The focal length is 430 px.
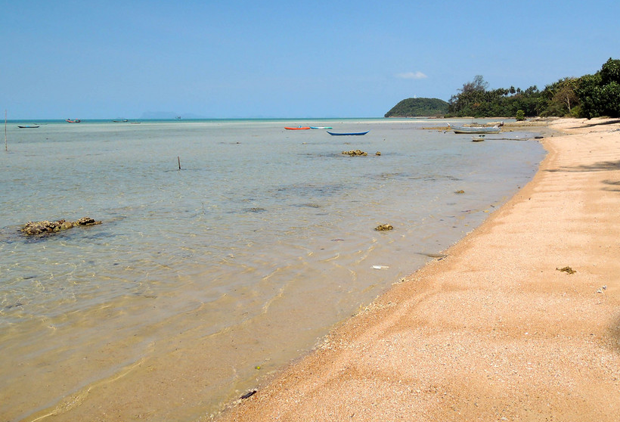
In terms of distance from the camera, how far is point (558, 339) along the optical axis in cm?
400

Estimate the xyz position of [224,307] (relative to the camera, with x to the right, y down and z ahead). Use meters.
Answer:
(-1.16, 1.32, 6.01)

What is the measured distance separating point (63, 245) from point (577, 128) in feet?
186

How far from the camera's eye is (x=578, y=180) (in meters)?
14.0

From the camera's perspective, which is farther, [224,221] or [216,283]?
[224,221]

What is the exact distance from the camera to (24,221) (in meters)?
11.5

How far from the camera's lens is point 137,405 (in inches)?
157

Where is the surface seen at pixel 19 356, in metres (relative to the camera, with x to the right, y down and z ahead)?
(-3.23, 1.62, 4.94)

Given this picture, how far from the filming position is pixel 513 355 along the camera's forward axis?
3791 mm

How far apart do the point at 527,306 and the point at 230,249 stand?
5.56 metres

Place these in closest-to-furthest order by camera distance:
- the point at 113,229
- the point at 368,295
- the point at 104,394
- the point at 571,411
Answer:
the point at 571,411, the point at 104,394, the point at 368,295, the point at 113,229

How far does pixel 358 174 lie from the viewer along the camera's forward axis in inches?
794

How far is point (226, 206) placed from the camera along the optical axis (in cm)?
1308

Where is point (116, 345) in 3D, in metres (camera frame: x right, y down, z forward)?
(-2.22, 1.55, 5.08)

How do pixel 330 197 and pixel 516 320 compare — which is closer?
pixel 516 320

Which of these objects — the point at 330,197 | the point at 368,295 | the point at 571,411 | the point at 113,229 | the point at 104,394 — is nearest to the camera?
the point at 571,411

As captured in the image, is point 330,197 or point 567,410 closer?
point 567,410

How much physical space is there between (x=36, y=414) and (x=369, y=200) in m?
10.8

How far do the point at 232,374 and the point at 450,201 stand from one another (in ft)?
33.4

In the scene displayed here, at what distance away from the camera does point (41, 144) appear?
145 ft

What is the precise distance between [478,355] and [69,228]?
9.99 metres

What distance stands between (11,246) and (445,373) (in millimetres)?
9382

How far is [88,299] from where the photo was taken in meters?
6.49
